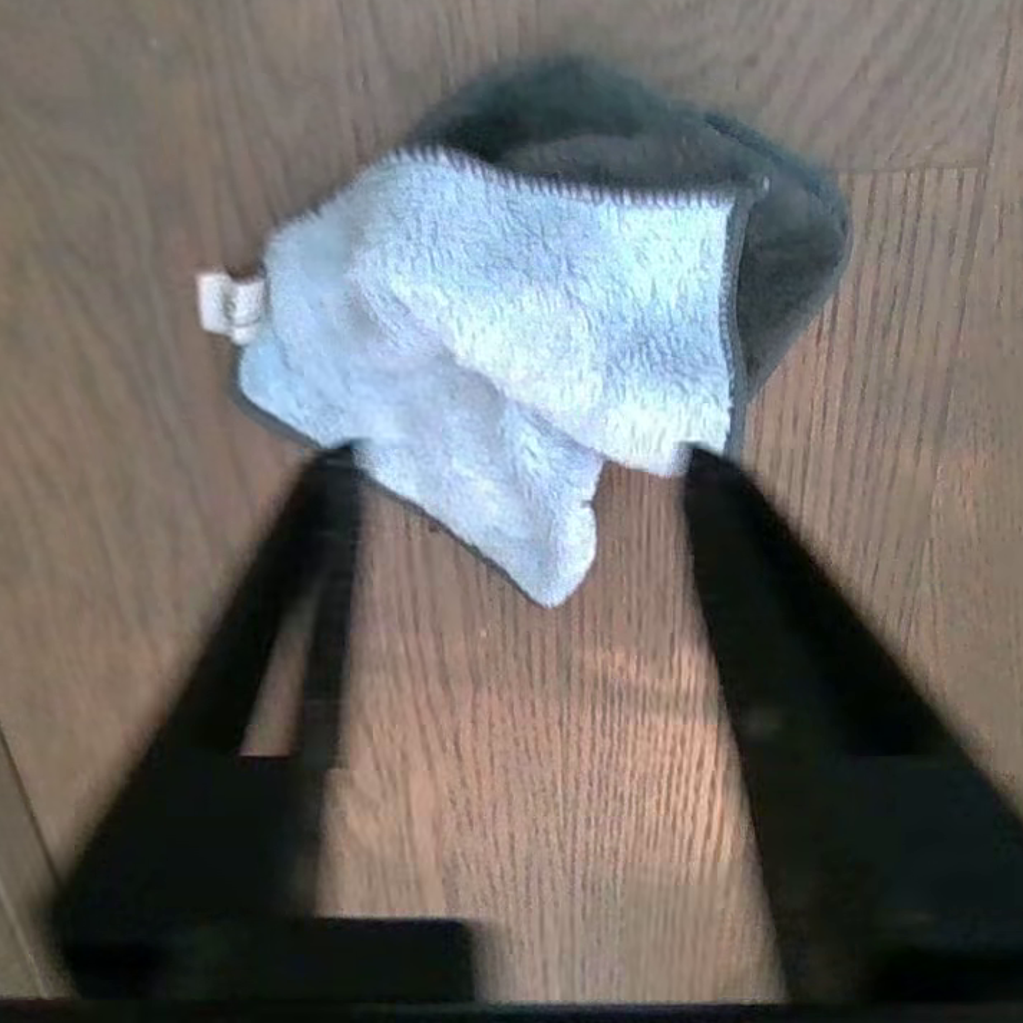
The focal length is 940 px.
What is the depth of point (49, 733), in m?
0.403
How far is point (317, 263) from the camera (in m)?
0.271
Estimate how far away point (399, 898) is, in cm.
43.5
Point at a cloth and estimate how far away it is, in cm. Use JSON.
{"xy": [553, 286], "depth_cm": 23.2}
